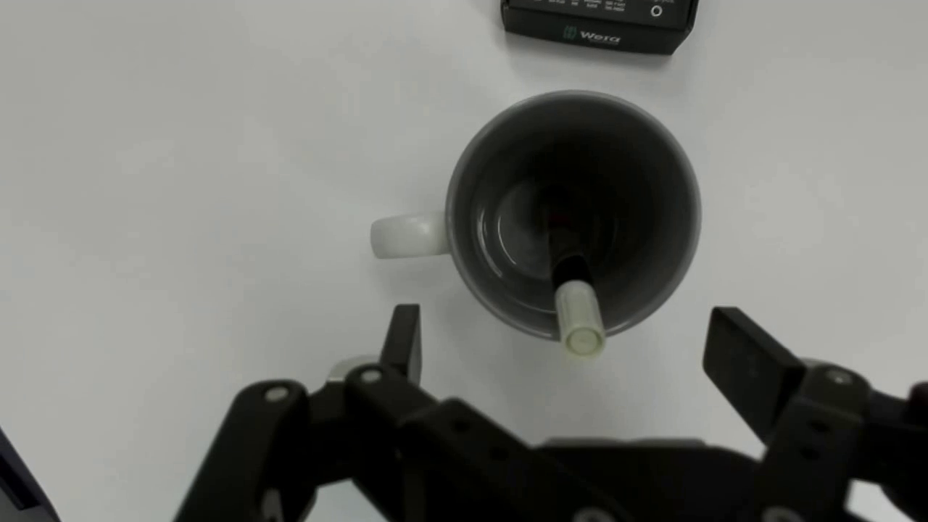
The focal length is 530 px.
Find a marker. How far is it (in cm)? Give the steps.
Pixel: (578, 308)
Edges: (551, 283), (591, 276)
Size in pixels = √((591 - 551)² + (283 - 276)²) = 41 px
Physical size ≈ 1.4 cm
Distance from the camera = focal length · physical size / size in pixels = 530 · 1.4 / 41 = 18.1 cm
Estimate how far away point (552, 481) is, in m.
0.076
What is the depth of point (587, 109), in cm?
18.0
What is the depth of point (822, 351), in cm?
29.6
